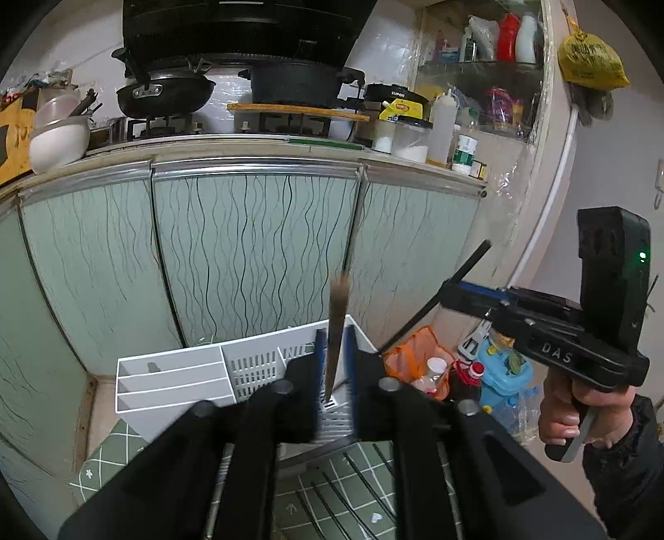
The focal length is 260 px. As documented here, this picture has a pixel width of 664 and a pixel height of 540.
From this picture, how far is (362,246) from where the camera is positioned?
0.627 meters

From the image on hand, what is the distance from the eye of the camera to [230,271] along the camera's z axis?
559mm

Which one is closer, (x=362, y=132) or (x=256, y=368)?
(x=256, y=368)

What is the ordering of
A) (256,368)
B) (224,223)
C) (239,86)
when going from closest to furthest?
1. (256,368)
2. (224,223)
3. (239,86)

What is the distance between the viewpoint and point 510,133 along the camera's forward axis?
1.837 feet

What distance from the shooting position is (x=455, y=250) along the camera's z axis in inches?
30.15

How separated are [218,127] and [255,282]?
708 millimetres

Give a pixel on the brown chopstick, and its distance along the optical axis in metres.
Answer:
[337, 332], 0.111 metres

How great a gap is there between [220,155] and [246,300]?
1.166ft

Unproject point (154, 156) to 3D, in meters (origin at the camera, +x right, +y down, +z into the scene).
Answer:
(-0.347, -0.232, 0.369)

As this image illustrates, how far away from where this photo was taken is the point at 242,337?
2.223 feet

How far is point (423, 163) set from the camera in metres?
0.591

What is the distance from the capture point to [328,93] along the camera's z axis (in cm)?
61.2

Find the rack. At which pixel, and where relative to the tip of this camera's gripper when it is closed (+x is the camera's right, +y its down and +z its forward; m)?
(249, 366), offset (-0.083, 0.056, 0.106)

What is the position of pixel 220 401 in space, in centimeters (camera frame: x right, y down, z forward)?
(-8.2, 9.3, 15.9)

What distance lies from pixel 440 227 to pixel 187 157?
667 mm

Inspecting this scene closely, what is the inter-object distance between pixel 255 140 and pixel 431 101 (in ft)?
2.317

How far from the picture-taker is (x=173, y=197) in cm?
42.4

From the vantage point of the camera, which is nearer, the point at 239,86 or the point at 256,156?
the point at 256,156
